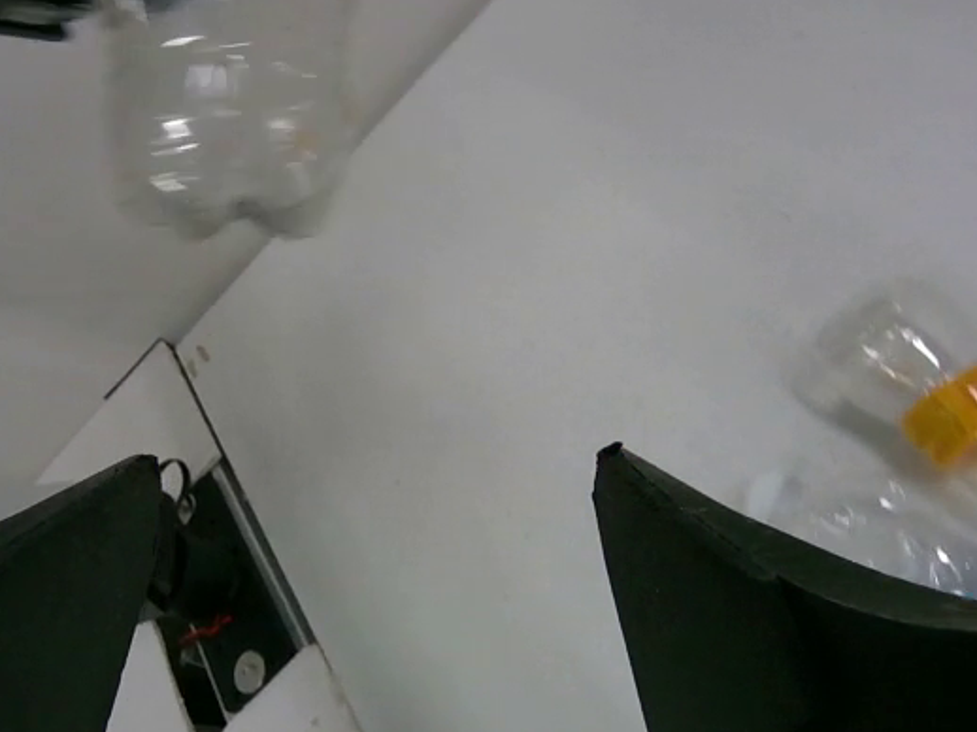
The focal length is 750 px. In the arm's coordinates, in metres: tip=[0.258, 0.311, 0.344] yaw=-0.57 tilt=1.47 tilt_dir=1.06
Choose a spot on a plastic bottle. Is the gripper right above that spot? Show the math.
Plastic bottle: at (225, 8)
Spot straight below the gripper: (727, 696)
Gap right in the image ≈ -0.002 m
Gap up in the image ≈ 0.085 m
Image right, in the arm's axes = (cos(yaw), sin(yaw)) = (cos(-0.57), sin(-0.57)) = (0.842, -0.540)
Image up, in the arm's axes = (-sin(yaw), cos(yaw)) = (0.540, 0.842)
Move = gap right * image right + gap up * image up = -0.002 * (0.842, -0.540) + 0.085 * (0.540, 0.842) = (0.044, 0.073) m
Target = tip + move = (0.258, 0.311) + (0.044, 0.073) = (0.302, 0.384) m
Length of the move = sqrt(0.044^2 + 0.073^2) = 0.085 m
Lined up (within 0.02 m)? 0.085 >= 0.02, so no
